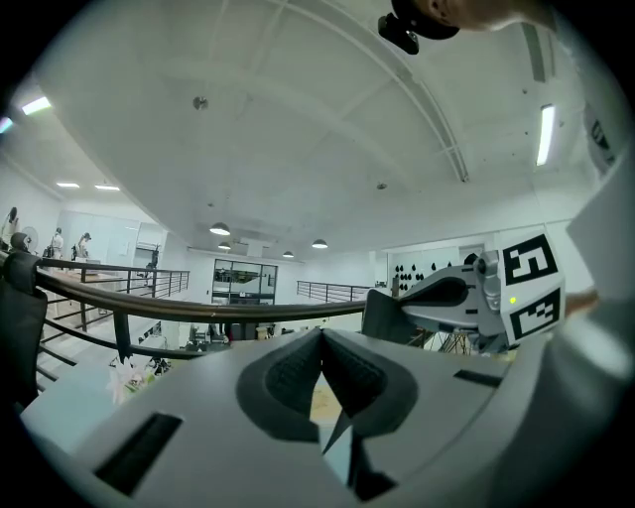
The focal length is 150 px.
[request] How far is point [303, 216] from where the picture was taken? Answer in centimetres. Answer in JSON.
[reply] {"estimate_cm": 474}
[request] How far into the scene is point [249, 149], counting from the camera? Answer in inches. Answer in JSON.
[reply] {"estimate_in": 91}
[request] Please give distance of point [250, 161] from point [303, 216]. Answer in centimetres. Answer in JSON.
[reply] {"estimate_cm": 243}
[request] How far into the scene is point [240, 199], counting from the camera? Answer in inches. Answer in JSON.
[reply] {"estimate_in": 148}
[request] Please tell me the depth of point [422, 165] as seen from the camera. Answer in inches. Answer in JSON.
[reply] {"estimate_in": 97}
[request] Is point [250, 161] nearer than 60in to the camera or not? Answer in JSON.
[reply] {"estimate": false}
